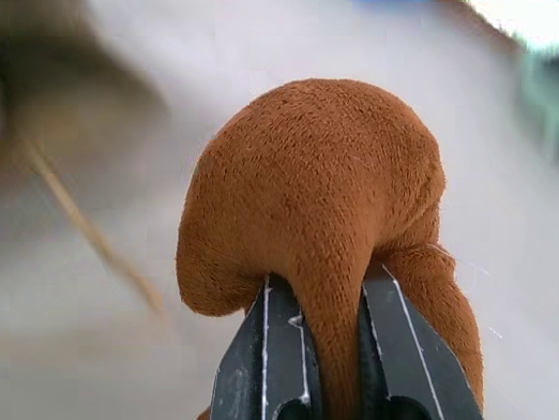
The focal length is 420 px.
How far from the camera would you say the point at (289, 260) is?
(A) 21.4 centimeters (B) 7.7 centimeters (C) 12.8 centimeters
(B)
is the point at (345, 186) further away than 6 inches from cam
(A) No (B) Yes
(A)
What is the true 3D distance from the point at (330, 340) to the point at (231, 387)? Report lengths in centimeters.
1.8 centimeters.
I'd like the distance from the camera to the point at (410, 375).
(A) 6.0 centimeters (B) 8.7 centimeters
(A)
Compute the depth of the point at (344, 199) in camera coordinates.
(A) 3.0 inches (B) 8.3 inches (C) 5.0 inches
(A)
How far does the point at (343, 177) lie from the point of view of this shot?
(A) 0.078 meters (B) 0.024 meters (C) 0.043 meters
(A)
